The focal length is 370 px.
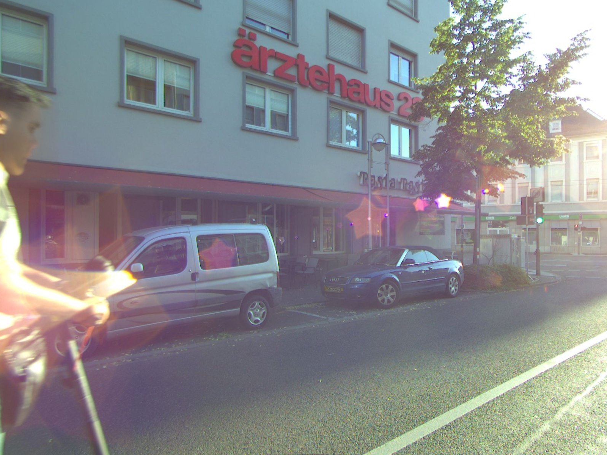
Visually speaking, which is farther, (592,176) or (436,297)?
(592,176)

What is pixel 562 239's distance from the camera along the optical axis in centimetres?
3661

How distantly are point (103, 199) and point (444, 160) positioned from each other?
1219 cm

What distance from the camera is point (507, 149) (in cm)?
1122

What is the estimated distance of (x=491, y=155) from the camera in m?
12.4

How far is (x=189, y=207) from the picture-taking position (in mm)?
15484

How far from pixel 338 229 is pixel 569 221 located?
33418 millimetres

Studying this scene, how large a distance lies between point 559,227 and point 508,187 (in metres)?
7.95

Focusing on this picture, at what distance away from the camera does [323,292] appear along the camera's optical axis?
840 cm

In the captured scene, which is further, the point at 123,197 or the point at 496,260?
the point at 496,260

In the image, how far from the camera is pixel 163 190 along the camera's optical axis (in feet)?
26.4

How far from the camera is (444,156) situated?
13.0m

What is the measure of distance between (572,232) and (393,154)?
102 ft

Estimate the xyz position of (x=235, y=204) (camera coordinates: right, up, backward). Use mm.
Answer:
(-2030, 656, -11158)

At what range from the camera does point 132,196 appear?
9.42m

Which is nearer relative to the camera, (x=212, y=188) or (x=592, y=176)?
(x=212, y=188)

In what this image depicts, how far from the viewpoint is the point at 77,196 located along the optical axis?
8954mm

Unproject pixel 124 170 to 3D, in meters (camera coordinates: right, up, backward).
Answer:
(-4.35, 1.34, -9.20)

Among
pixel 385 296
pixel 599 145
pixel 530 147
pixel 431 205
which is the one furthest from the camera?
pixel 599 145

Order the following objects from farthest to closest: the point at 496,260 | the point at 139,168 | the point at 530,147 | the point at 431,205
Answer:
1. the point at 431,205
2. the point at 496,260
3. the point at 530,147
4. the point at 139,168

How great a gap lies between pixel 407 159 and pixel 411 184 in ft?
3.53

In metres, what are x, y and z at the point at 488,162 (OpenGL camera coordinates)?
(6.42, 2.17, -12.82)

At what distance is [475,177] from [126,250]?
33.5 ft
